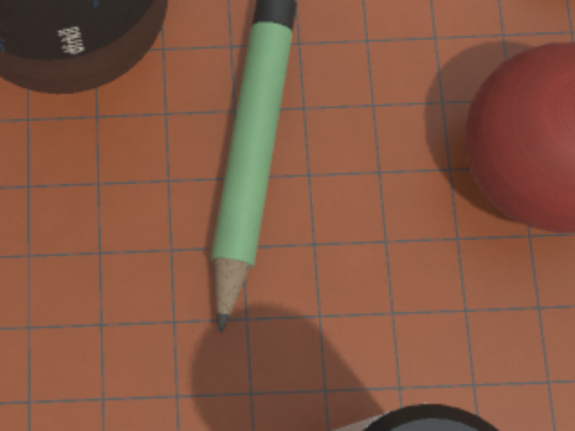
| camera depth of pixel (460, 170) | 468 mm |
| pixel (242, 363) depth value | 444 mm |
| viewer distance to pixel (512, 71) | 424 mm |
| pixel (572, 181) distance to camera | 410 mm |
| d(pixel (543, 112), the marker at (251, 148)) | 108 mm |
